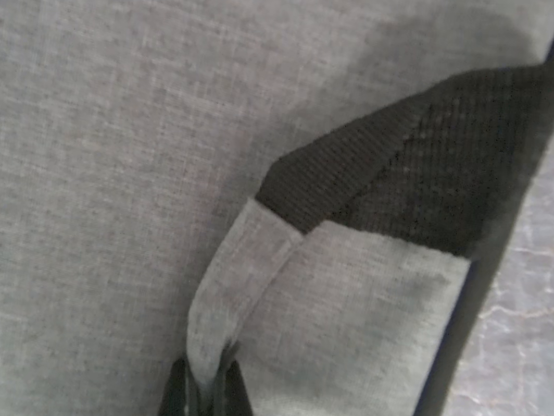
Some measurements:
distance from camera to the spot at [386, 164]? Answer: The depth of the spot at [386, 164] is 3.6 in.
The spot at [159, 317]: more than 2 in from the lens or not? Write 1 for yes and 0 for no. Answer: 1
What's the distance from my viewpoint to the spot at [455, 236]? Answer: Seen from the camera, the spot at [455, 236] lies at a depth of 4.0 in.
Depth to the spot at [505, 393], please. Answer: The distance between the lens and the spot at [505, 393] is 5.4 in.
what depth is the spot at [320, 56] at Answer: Relative to the camera, the spot at [320, 56] sits at a depth of 3.3 in.
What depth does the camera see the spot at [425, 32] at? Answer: From the viewpoint of this photo, the spot at [425, 32] is 3.4 in away.
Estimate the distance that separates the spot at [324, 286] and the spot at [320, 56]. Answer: Going straight from the spot at [324, 286] to the spot at [320, 56] covers 2.2 in.
